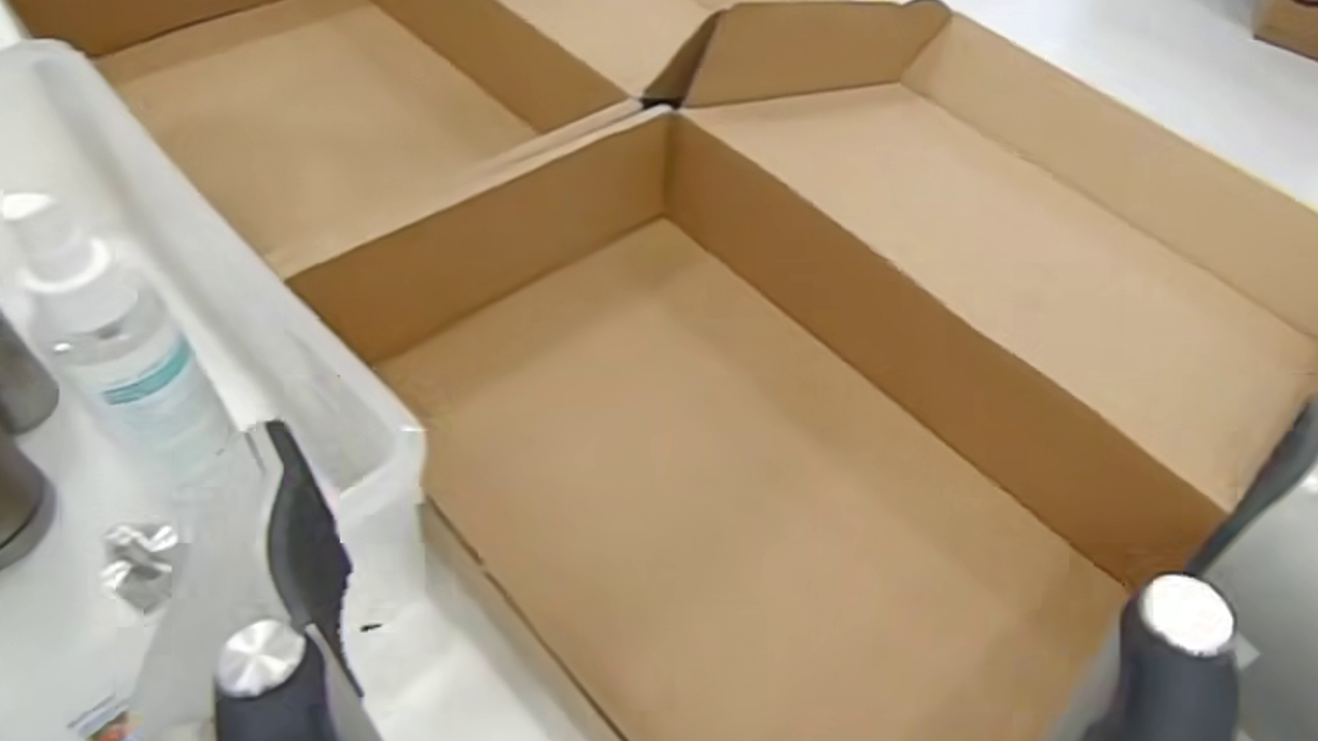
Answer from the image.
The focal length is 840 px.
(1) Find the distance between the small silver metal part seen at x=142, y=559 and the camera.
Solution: About 0.269m
